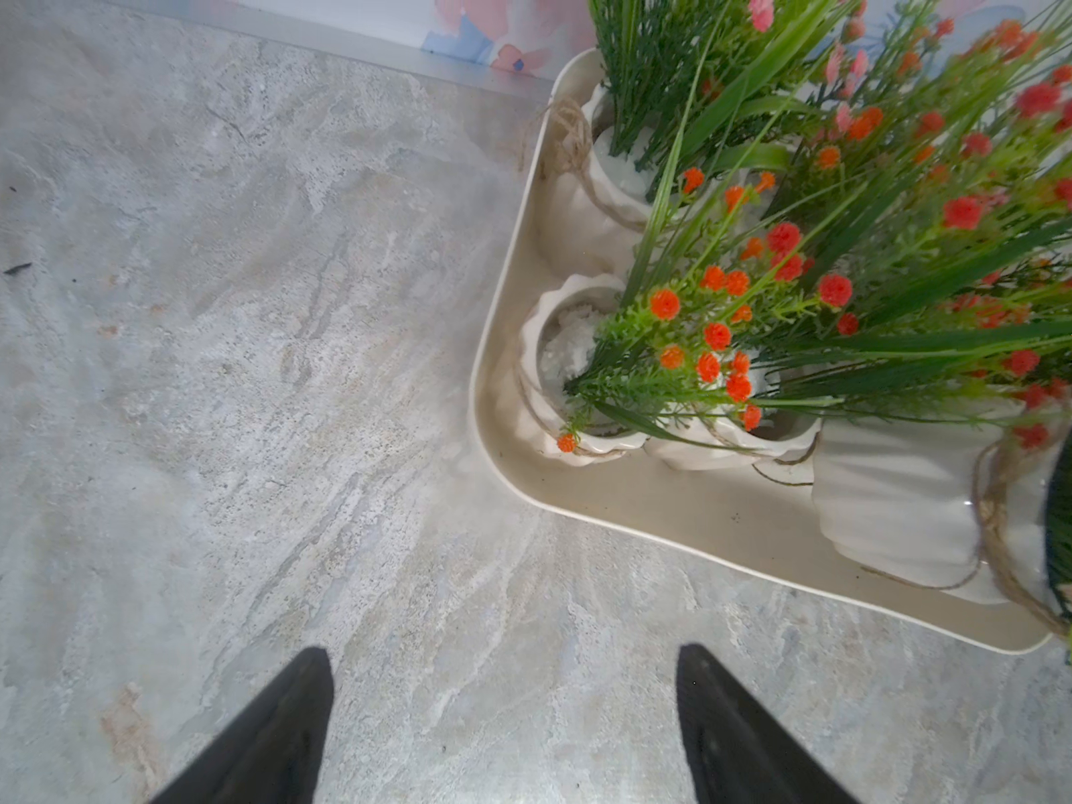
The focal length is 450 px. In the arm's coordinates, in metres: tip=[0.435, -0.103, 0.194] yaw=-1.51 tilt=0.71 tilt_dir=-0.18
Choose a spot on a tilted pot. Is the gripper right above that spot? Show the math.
Tilted pot: at (899, 502)
Spot straight below the gripper: (445, 567)
Error right in the image ≈ 0.189 m
Error up in the image ≈ 0.033 m
Image right, in the arm's axes = (cos(yaw), sin(yaw)) = (cos(-1.51), sin(-1.51)) = (0.061, -0.998)
Image up, in the arm's axes = (-sin(yaw), cos(yaw)) = (0.998, 0.061)
Move = error right × image right + error up × image up = 0.189 × (0.061, -0.998) + 0.033 × (0.998, 0.061) = (0.044, -0.187) m
New position = tip + move = (0.435, -0.103) + (0.044, -0.187) = (0.479, -0.290) m
Distance to move = √(0.044² + (-0.187)²) = 0.192 m
Lined up (within 0.02 m)? 0.192 ≥ 0.02, so no
